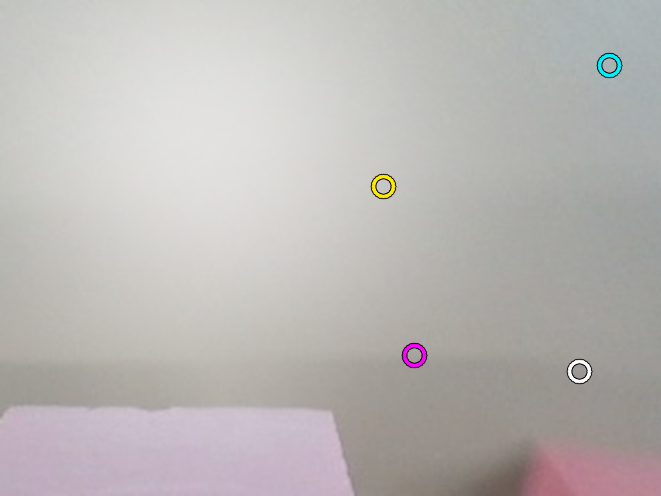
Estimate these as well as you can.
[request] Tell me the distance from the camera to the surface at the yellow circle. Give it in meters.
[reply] 0.247
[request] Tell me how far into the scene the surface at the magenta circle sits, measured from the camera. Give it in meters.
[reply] 0.256
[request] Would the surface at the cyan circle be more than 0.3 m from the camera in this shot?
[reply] no
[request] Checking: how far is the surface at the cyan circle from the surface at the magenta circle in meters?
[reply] 0.091
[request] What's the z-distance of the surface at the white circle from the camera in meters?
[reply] 0.261
